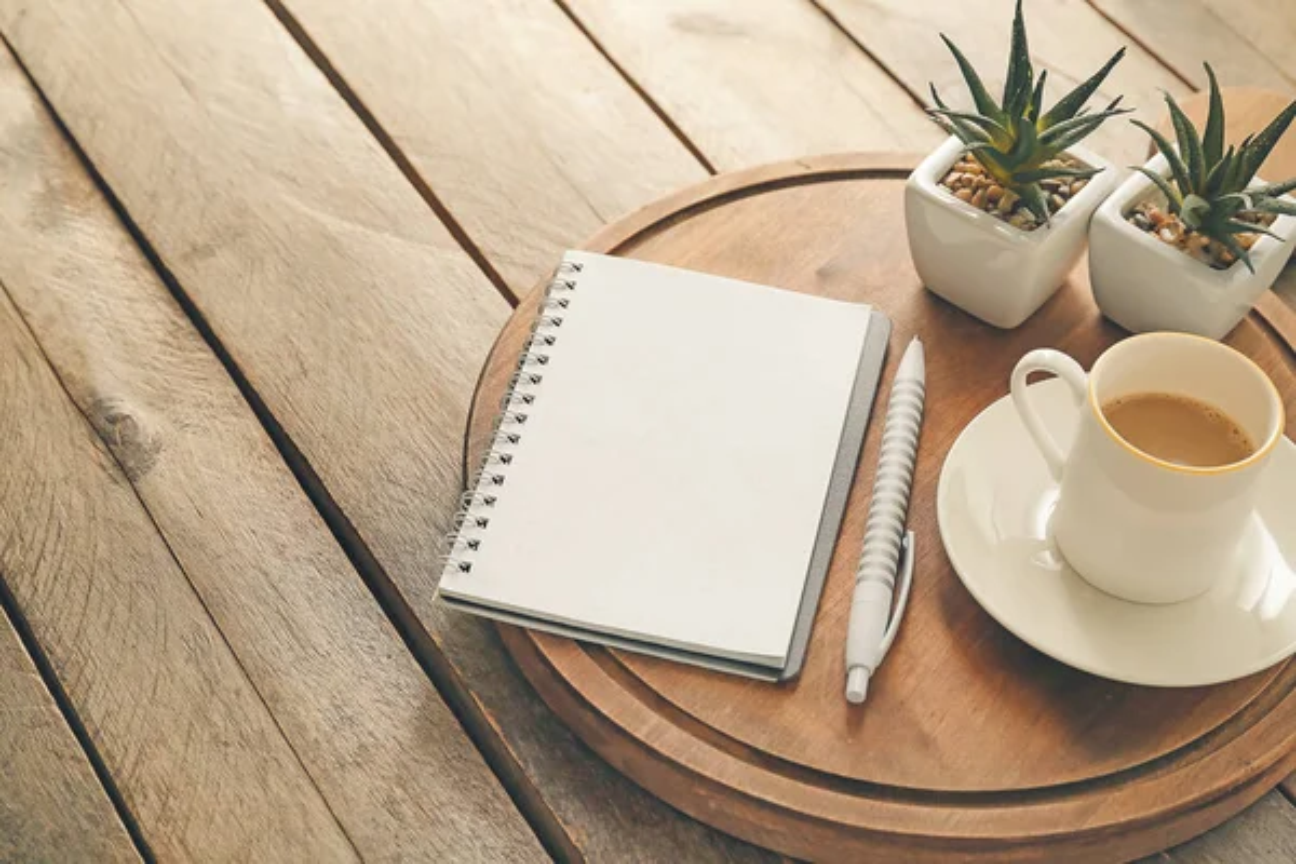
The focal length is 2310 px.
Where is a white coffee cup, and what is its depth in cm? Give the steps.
Location: (1141, 489)
Edges: (1141, 601), (1163, 333)
Span in the image = sqrt((1163 - 1141)^2 + (601 - 333)^2) = 269 px
Actual span: about 7.9 cm
Depth = focal length * actual span / span in the image = 2310 * 7.9 / 269 = 67.8 cm
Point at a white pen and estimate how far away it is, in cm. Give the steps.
Location: (886, 530)
Edges: (856, 703), (916, 340)
Span in the image = sqrt((916 - 856)^2 + (703 - 340)^2) = 368 px
Actual span: about 11.5 cm
Depth = focal length * actual span / span in the image = 2310 * 11.5 / 368 = 72.2 cm
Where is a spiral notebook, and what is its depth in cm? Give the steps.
Location: (670, 465)
Edges: (523, 625), (821, 301)
Span in the image = sqrt((821 - 523)^2 + (625 - 301)^2) = 440 px
Actual span: about 14.2 cm
Depth = focal length * actual span / span in the image = 2310 * 14.2 / 440 = 74.5 cm
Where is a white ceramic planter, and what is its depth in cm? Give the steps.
Location: (992, 243)
Edges: (910, 240), (1083, 245)
Span in the image = sqrt((1083 - 910)^2 + (245 - 240)^2) = 173 px
Actual span: about 5.7 cm
Depth = focal length * actual span / span in the image = 2310 * 5.7 / 173 = 76.1 cm
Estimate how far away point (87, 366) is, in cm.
86.4
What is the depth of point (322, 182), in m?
0.931
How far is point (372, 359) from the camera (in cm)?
85.8
